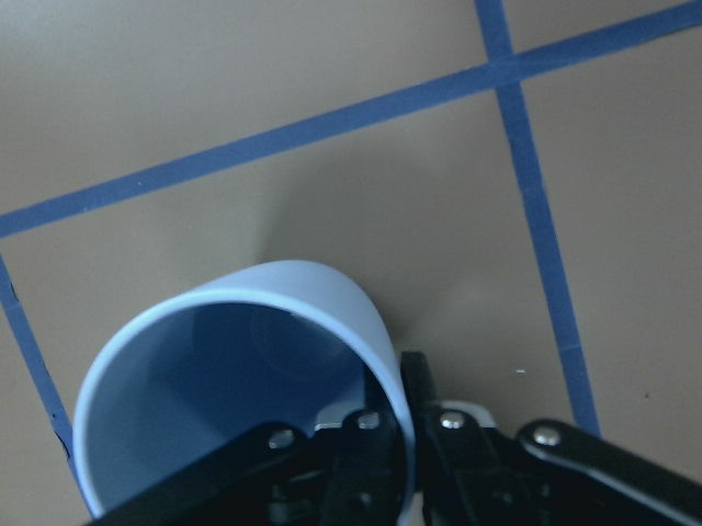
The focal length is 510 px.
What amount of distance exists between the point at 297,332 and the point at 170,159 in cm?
9.1

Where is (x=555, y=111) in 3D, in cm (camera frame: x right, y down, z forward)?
(7.6, -5.8, 19.9)

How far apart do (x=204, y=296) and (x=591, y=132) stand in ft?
0.519

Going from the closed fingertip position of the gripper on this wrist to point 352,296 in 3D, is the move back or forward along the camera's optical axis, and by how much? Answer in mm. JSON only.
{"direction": "forward", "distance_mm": 31}

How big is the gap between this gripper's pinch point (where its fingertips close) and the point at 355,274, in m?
0.070

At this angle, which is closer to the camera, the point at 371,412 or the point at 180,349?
the point at 371,412

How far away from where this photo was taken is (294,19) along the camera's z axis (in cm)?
20.1

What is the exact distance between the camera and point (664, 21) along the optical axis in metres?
0.189

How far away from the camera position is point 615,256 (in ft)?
0.680

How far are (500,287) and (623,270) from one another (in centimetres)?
4.9

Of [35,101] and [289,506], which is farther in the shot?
[35,101]

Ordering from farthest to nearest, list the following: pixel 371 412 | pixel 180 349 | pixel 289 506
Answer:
pixel 180 349
pixel 371 412
pixel 289 506

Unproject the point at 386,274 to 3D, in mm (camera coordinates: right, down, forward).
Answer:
(11, 5, 218)

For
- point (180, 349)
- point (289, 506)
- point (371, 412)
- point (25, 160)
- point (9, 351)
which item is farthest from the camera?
point (9, 351)

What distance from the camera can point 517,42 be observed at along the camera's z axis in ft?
0.640

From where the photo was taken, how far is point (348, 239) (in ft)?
0.709

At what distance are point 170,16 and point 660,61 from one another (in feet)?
0.626

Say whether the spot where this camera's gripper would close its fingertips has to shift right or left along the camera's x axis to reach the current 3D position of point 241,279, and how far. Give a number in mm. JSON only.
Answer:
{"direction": "left", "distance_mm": 48}

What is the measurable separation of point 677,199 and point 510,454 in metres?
0.150

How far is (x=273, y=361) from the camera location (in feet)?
0.735

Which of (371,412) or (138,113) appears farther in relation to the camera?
(138,113)

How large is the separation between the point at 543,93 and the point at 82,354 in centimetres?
23.2

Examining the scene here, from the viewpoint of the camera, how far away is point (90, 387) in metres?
0.132

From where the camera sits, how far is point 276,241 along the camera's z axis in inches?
8.63

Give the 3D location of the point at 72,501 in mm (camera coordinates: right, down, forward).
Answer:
(-144, 121, 257)

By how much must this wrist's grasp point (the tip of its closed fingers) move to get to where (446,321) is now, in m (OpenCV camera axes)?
(0.026, -0.013, 0.060)

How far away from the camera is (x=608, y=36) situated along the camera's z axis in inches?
7.54
